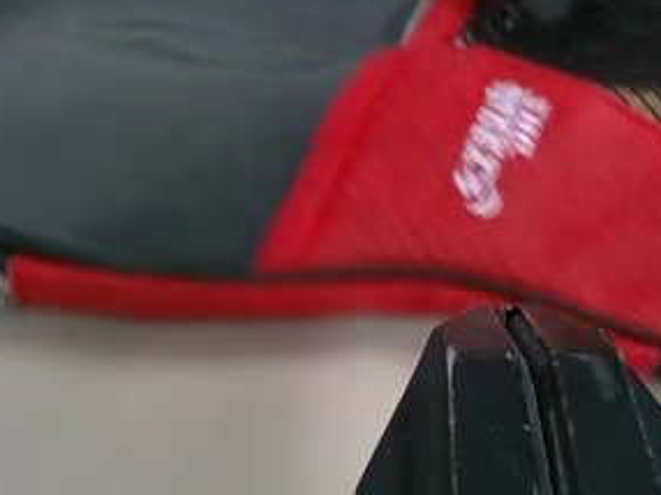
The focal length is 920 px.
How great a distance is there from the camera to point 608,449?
0.066m

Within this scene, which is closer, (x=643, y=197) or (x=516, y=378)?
(x=516, y=378)

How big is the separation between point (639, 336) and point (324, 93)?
0.101m

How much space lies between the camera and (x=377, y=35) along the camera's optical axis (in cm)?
25.5

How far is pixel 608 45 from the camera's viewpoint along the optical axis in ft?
0.829

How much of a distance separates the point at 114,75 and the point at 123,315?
0.225 feet

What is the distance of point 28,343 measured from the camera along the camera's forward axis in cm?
21.2

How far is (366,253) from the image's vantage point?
0.680ft

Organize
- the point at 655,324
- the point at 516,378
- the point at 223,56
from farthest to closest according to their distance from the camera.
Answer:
the point at 223,56
the point at 655,324
the point at 516,378

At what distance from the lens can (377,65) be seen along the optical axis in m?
0.236

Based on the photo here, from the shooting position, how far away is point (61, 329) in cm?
21.3

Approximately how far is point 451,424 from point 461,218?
144mm

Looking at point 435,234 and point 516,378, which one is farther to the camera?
point 435,234

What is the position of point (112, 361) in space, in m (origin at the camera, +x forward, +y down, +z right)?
(0.207, 0.025, -0.048)

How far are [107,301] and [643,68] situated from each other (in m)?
0.152

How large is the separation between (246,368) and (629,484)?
0.148m

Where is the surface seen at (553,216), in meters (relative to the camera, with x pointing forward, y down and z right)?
(0.210, -0.007, 0.052)

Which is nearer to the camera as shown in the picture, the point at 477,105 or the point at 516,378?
the point at 516,378

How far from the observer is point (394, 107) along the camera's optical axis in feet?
0.745

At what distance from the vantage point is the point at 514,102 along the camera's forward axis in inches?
8.84

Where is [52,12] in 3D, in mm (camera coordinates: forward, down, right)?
(255, -63, -74)

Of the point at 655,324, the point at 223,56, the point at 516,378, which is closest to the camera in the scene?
the point at 516,378

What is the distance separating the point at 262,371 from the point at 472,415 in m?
0.139
